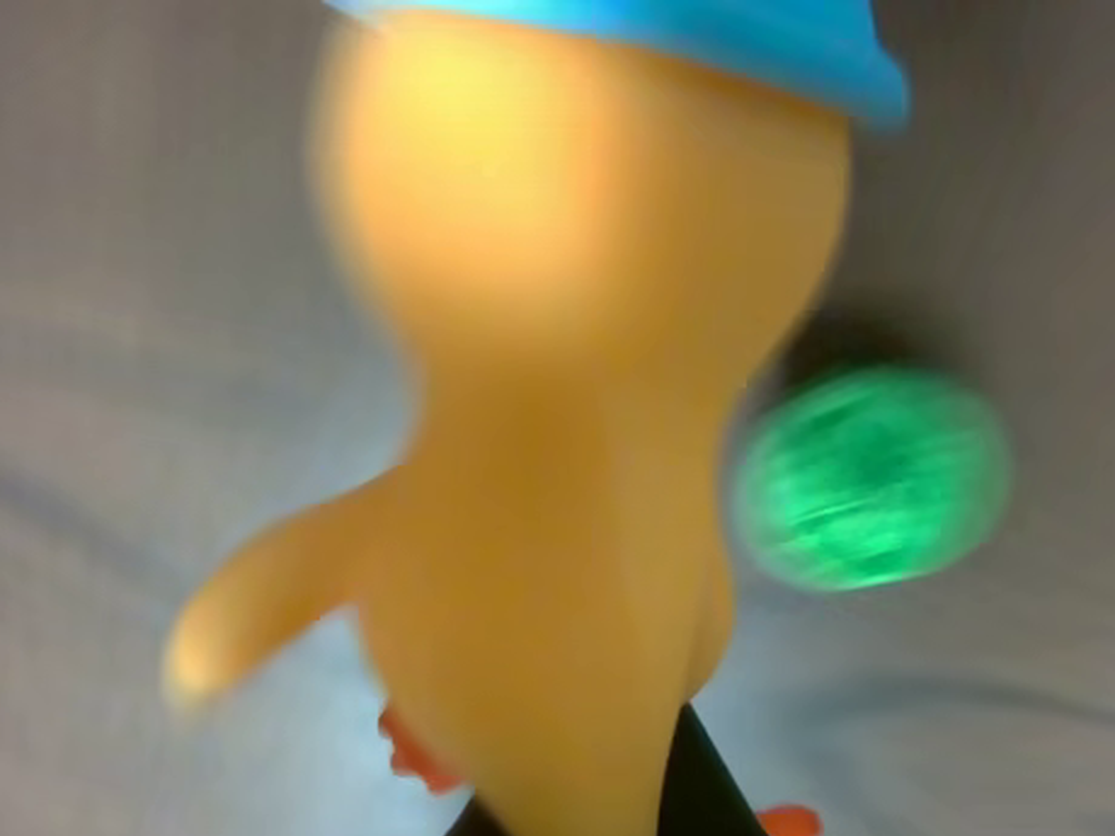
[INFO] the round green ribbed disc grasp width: 74 millimeters
